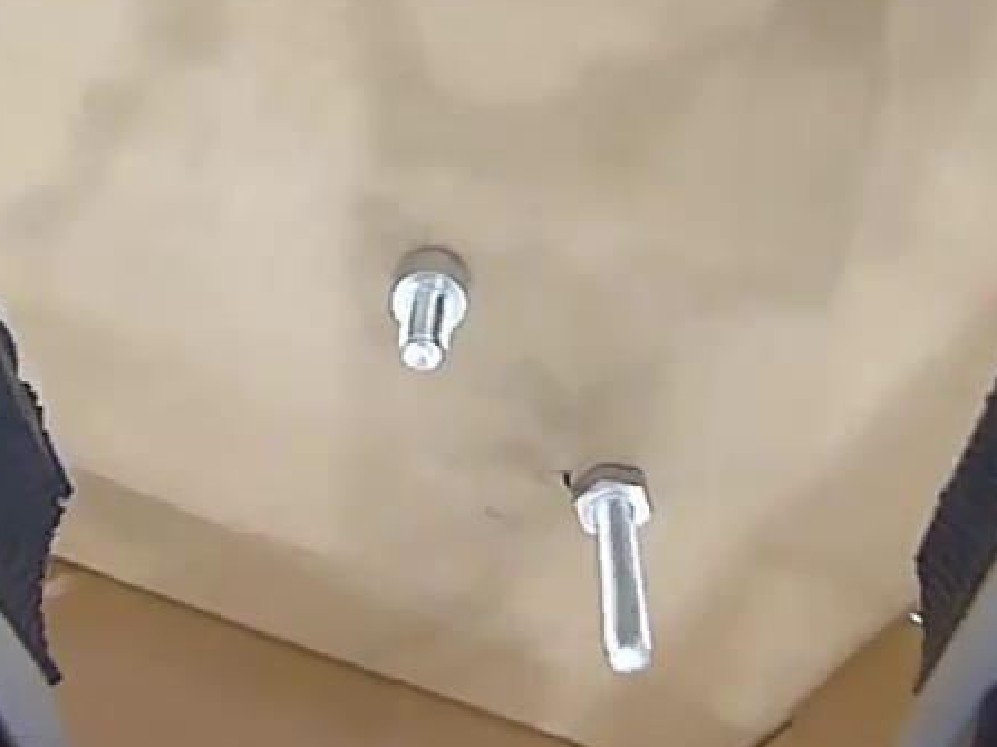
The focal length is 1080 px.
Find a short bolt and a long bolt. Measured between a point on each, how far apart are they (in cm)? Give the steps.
Short bolt: pixel (431, 302), depth ≈ 17.7 cm
Long bolt: pixel (616, 565), depth ≈ 19.3 cm
Gap across the image ≈ 5.8 cm
Depth gap = 19.3 − 17.7 = 1.6 cm
Distance = √(gap across the image² + depth gap²) = √(5.8² + 1.6²) = 6.0 cm
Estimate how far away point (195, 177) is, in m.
0.17
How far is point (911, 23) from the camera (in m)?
0.16
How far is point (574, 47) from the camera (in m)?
0.16
